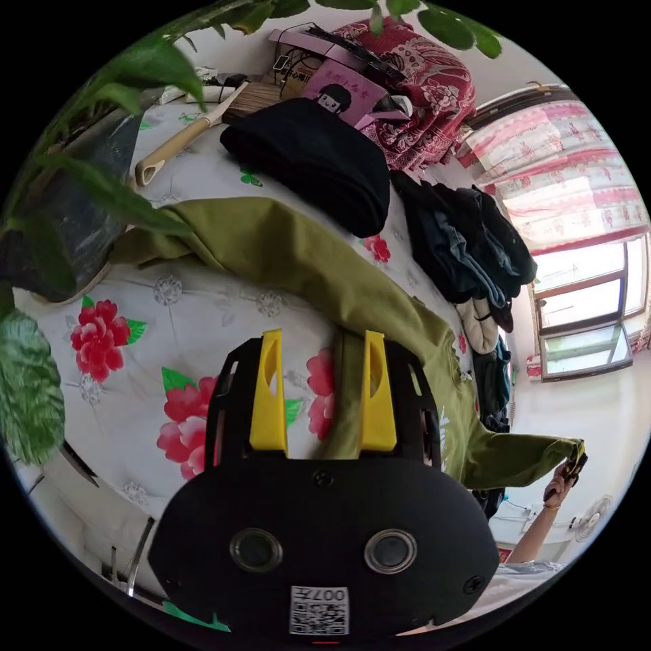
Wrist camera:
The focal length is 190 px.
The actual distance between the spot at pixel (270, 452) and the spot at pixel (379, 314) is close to 193 mm.
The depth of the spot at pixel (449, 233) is 339 mm.
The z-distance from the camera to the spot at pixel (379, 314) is 221 mm.
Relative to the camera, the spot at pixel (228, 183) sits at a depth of 196 mm.
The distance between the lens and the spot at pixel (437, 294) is 478 mm.
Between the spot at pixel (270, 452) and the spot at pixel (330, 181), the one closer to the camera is the spot at pixel (270, 452).
